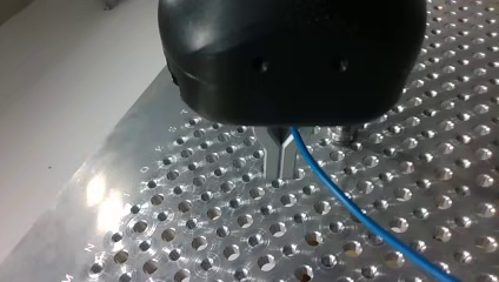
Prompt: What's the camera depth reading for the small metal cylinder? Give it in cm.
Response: 23

